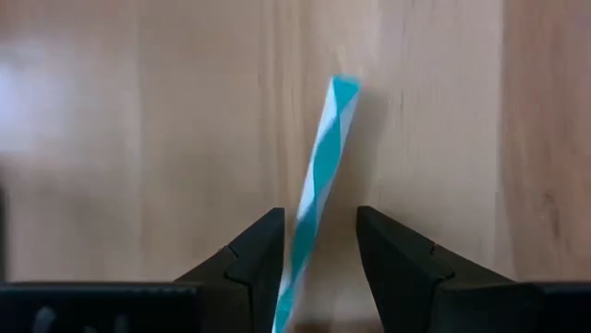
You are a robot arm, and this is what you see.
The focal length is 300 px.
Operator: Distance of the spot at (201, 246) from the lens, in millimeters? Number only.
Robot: 113
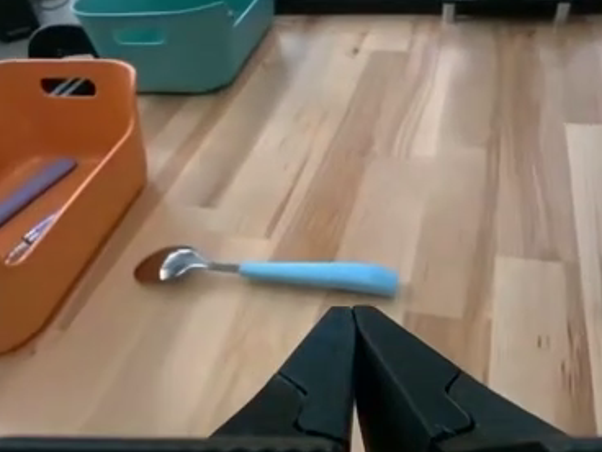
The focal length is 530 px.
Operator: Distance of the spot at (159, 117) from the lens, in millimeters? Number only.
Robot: 460
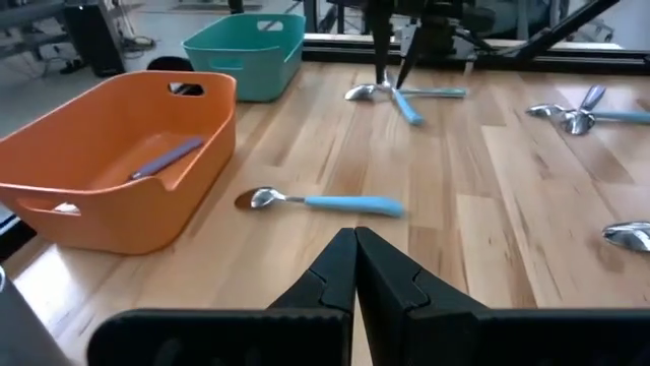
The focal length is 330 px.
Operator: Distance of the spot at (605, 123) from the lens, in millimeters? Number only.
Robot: 411
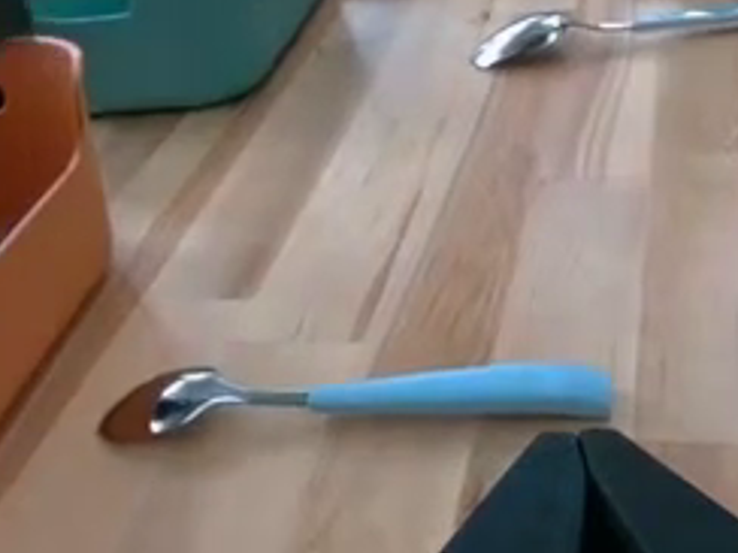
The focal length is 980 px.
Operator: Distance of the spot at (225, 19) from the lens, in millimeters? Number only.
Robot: 463
